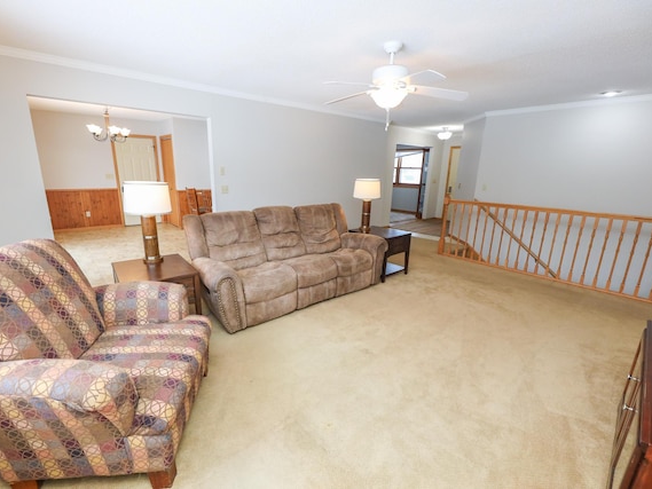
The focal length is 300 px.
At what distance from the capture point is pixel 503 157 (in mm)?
4992

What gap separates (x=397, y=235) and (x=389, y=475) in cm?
271

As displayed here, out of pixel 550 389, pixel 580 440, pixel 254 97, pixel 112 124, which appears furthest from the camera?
pixel 112 124

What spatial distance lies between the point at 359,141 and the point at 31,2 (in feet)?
14.8

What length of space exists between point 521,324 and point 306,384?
2066 millimetres

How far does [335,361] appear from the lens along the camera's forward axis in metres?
2.14

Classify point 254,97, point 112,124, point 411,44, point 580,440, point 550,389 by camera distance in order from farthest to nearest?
point 112,124
point 254,97
point 411,44
point 550,389
point 580,440

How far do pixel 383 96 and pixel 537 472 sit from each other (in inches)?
91.9

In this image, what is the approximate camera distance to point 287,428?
5.13 ft

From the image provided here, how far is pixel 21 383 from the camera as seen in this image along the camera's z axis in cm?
95

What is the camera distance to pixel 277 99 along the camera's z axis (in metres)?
4.16

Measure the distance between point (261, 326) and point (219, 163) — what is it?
2.32 meters

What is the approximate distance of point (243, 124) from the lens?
3939mm

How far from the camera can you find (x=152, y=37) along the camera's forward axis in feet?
7.18

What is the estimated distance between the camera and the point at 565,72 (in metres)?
2.99

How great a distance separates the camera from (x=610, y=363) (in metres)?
2.26

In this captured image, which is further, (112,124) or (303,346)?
(112,124)

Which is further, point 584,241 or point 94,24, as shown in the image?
point 584,241

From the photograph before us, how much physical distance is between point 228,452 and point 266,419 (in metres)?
0.25

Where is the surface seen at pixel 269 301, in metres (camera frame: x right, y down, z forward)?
(-0.49, 0.49, 2.57)

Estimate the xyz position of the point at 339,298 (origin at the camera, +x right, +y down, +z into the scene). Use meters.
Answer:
(0.13, 0.56, 3.16)

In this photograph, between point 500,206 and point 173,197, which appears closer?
point 500,206

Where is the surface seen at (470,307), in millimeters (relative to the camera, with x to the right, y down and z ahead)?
(1419, 625, 3059)
